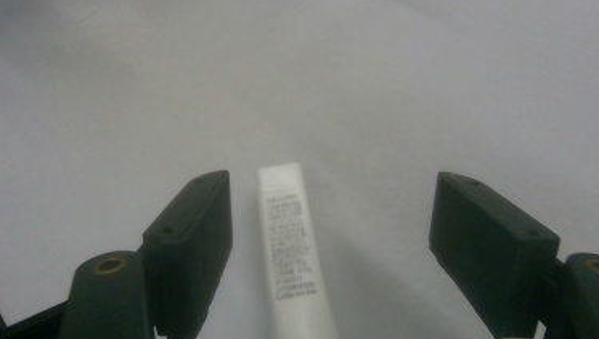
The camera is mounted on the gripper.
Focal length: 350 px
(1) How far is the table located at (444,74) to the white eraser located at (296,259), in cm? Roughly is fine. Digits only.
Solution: 13
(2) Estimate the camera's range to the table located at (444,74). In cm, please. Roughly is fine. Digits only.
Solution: 19
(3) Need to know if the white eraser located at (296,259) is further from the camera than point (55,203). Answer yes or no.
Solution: No
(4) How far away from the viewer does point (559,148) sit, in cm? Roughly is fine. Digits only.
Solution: 16
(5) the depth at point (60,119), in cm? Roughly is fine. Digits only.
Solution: 19
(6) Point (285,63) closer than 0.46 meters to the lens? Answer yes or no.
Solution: Yes
